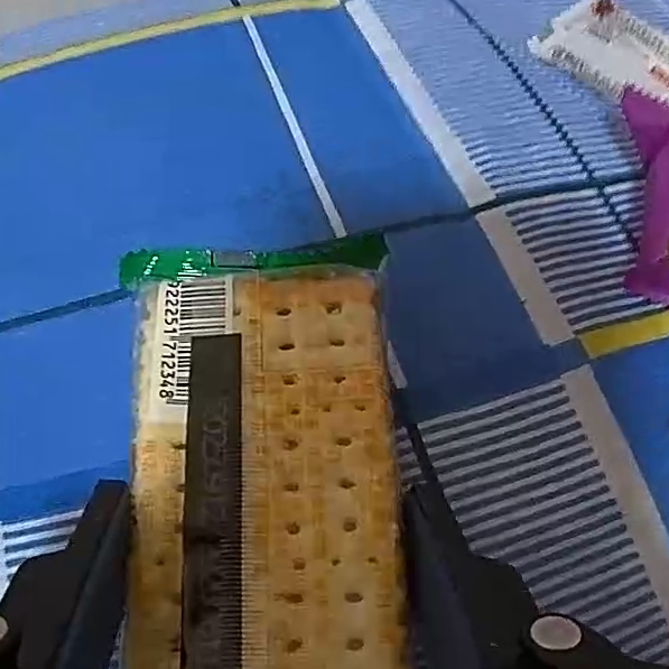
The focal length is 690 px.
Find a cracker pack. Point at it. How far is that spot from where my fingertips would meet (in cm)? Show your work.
Where the fingertips would meet: pixel (265, 496), depth ~ 13.1 cm
Cracker pack: pixel (268, 609), depth ~ 10.2 cm
Forward = object depth - fingertip depth = 10.2 - 13.1 = -2.9 cm
Right of the fingertips ~ 0.1 cm
Down from the fingertips ~ 1.2 cm
Total distance = sqrt(forward**2 + right**2 + down**2) = sqrt((-2.9)**2 + 0.1**2 + 1.2**2) = 3.1 cm
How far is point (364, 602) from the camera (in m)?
0.10
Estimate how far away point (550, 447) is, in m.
0.14
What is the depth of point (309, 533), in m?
0.11
